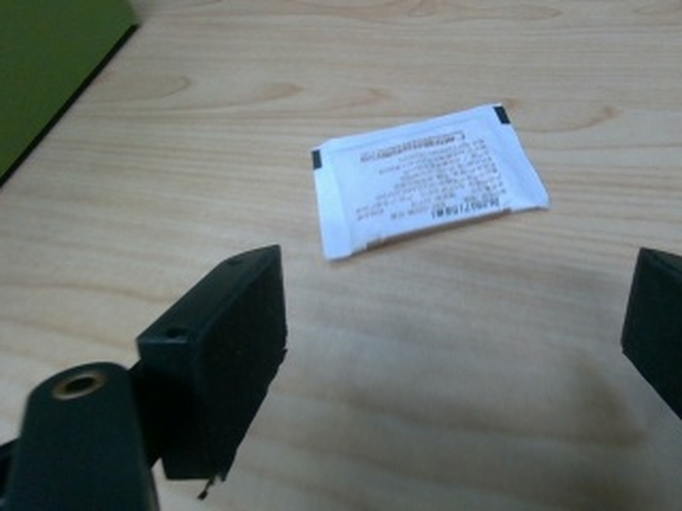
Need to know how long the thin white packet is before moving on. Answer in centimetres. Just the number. 6.8
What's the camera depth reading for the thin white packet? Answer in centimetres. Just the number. 14.8
